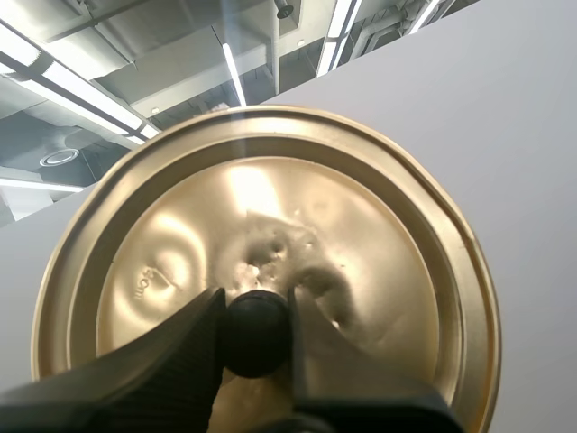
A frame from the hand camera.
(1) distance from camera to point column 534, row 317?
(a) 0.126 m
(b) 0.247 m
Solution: (b) 0.247 m
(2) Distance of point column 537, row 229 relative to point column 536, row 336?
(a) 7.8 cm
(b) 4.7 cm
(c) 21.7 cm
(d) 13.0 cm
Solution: (a) 7.8 cm
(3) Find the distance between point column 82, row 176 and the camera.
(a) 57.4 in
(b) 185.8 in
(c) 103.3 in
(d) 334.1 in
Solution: (c) 103.3 in
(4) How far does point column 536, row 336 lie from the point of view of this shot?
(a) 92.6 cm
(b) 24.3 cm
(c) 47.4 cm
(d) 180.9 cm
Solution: (b) 24.3 cm
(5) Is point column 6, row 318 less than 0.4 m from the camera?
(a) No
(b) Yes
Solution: (b) Yes
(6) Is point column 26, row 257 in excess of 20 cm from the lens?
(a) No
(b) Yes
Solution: (b) Yes
